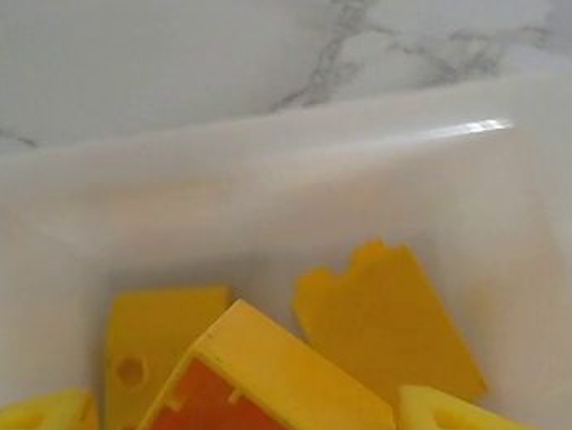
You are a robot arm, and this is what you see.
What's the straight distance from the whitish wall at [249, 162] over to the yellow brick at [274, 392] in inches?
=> 2.0
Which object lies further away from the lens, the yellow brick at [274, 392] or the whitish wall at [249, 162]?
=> whitish wall
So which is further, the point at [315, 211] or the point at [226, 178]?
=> point at [315, 211]
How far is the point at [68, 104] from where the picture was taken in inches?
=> 8.3
